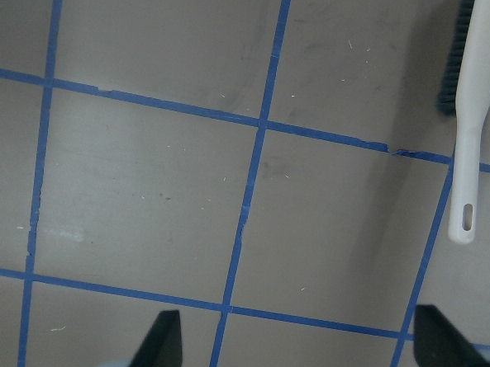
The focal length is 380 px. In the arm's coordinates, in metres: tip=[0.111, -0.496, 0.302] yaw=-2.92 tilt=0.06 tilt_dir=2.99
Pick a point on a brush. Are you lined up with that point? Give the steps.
Brush: pixel (475, 103)
Going straight down, the gripper lands at: (264, 195)
Gap right in the picture ≈ 0.218 m
Gap up in the picture ≈ 0.100 m
Picture right, in the arm's axes = (cos(yaw), sin(yaw)) = (cos(-2.92), sin(-2.92)) = (-0.976, -0.220)
Picture up, in the arm's axes = (-sin(yaw), cos(yaw)) = (0.220, -0.976)
Move = gap right · picture right + gap up · picture up = 0.218 · (-0.976, -0.220) + 0.100 · (0.220, -0.976) = (-0.191, -0.146) m
Target = tip + move = (0.111, -0.496) + (-0.191, -0.146) = (-0.080, -0.642) m
Distance to move = √((-0.191)² + (-0.146)²) = 0.240 m
Lined up (within 0.02 m)? 0.240 ≥ 0.02, so no
